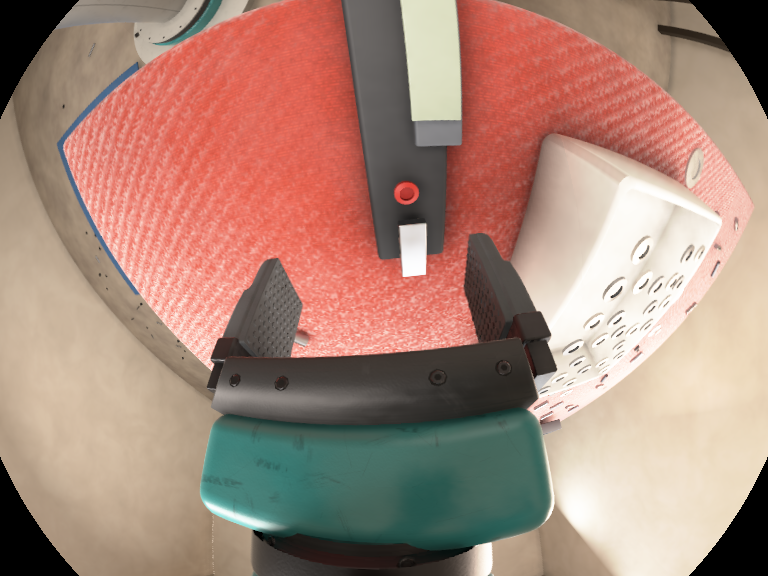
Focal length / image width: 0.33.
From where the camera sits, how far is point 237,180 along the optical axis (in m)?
0.163

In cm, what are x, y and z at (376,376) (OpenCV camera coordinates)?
(-0.2, 2.3, 6.3)

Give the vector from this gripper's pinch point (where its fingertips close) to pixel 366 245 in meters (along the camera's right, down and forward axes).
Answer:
(-0.011, -0.029, 0.089)

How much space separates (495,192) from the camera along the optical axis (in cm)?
18.6

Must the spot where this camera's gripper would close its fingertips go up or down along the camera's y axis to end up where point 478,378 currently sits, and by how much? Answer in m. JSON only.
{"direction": "down", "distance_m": 0.031}

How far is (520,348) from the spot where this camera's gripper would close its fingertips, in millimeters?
85

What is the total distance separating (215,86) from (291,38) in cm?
6.2

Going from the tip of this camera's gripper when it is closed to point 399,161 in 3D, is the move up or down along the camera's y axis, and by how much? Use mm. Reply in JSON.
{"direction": "up", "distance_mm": 75}

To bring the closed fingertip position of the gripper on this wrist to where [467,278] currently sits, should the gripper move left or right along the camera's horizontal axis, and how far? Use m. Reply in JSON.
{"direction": "right", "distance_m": 0.047}

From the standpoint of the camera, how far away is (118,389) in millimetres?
1246

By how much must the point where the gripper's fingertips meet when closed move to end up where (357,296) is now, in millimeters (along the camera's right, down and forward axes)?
(-23, 17, 134)

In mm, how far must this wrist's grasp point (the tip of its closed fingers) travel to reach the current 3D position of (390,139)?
86

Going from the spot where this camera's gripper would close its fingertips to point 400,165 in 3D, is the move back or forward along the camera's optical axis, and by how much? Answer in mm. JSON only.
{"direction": "forward", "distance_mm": 22}

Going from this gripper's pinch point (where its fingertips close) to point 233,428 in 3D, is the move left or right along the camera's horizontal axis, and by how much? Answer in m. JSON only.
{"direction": "left", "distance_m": 0.038}

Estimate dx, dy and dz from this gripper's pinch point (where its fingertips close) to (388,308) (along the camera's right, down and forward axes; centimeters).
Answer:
(1.0, 3.1, 15.1)

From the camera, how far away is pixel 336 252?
223mm

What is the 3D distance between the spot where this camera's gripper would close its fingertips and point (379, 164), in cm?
7.5

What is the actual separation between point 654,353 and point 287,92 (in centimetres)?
191.3

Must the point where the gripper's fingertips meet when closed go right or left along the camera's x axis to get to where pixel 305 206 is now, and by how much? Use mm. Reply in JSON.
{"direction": "left", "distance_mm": 58}

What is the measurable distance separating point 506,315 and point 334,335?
26.3 centimetres
